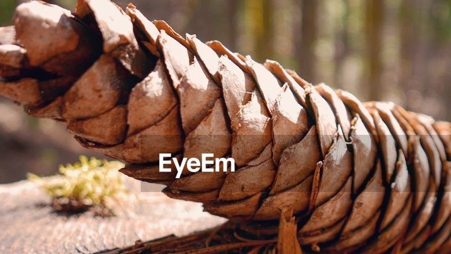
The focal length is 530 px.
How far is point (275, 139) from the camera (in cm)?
11.5
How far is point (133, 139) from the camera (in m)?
0.107
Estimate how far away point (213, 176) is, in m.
0.114
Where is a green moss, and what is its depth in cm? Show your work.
Location: (83, 184)
Endpoints: (29, 180), (122, 179)
Size in pixels = sqrt((122 - 29)^2 + (180 - 179)^2) = 93 px
True size: about 2.7 cm
Distance from the camera = focal length * true size / size in pixels = 530 * 2.7 / 93 = 15.4 cm
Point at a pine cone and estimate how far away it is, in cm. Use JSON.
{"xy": [266, 138], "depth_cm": 11.5}
